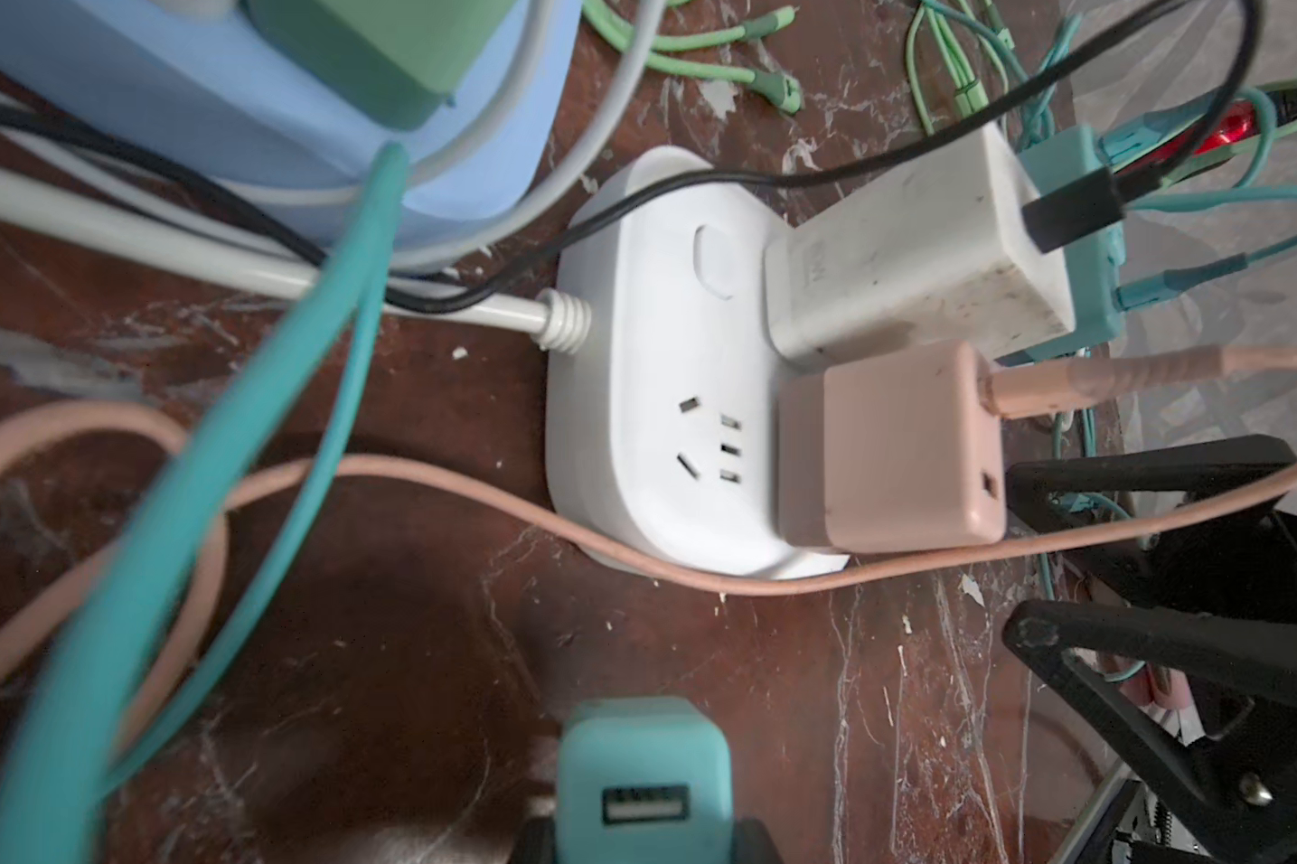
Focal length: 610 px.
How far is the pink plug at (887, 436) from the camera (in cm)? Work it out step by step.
Real size ≈ 4.2 cm
Endpoints: (882, 355), (895, 551)
Size in the image = √((895 - 882)² + (551 - 355)²) = 196 px
Distance = focal length · real size / size in the image = 610 · 4.2 / 196 = 13.1 cm
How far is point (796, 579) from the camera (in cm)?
15.5
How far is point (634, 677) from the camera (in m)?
0.159
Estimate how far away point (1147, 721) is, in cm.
16.5
